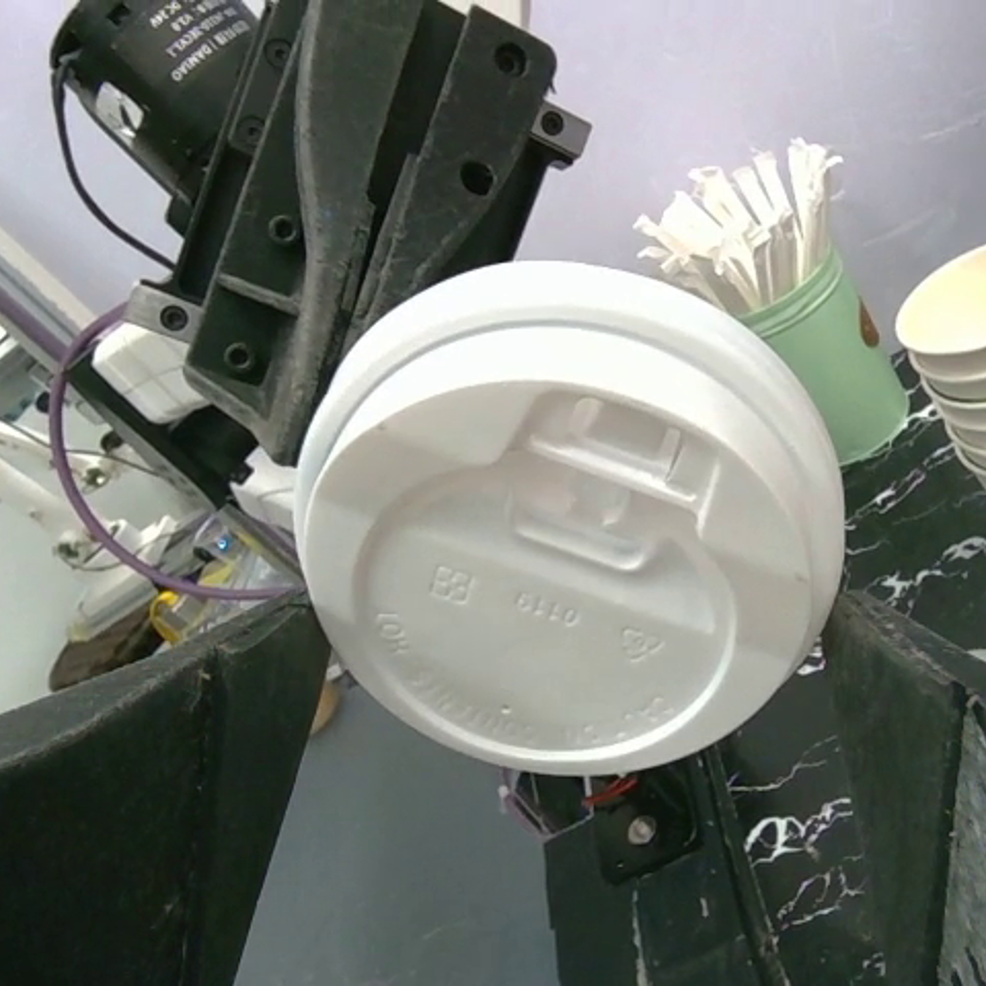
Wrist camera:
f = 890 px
**Before I do anything, I need to know how wide the white sip lid at (567, 494) is. Use cm.**
8 centimeters

**Along the viewing direction, how far away is the green-sided paper cup, in cm?**
65 centimeters

**Give the depth of the white sip lid at (567, 494) relative to the camera. Use cm.**
12 centimeters

